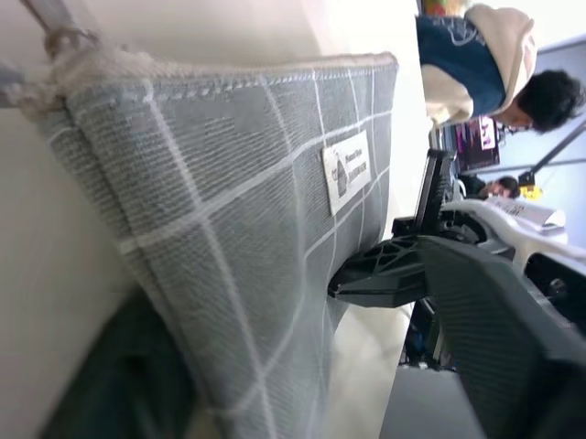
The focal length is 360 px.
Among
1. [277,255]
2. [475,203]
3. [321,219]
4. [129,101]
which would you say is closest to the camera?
[129,101]

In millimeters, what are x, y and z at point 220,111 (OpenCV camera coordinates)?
(-14, -21, 68)

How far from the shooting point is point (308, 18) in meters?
0.165

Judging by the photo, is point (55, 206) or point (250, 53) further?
point (250, 53)

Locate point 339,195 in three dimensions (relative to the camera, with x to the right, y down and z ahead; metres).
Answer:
(0.017, -0.010, 0.133)

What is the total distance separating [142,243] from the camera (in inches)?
2.30

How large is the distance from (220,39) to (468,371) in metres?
0.110

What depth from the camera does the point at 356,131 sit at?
5.67 inches

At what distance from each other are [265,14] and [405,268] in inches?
4.56

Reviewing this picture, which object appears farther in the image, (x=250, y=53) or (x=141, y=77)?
(x=250, y=53)

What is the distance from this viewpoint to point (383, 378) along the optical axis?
0.255 metres

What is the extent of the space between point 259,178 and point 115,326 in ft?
0.131

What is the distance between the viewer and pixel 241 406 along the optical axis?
2.80 inches

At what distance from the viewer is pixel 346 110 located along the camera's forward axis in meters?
0.132

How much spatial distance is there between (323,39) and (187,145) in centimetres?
14.6

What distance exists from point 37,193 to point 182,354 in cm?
3.9

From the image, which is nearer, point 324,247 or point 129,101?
point 129,101

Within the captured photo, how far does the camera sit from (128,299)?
72mm

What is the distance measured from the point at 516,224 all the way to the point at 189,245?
0.566ft

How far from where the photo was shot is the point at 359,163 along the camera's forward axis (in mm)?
150

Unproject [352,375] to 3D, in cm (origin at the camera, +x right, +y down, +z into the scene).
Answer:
(3.5, 8.7, 20.5)

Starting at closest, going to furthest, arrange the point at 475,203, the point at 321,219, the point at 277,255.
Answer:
the point at 277,255, the point at 321,219, the point at 475,203

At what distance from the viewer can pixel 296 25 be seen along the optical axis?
6.05 inches
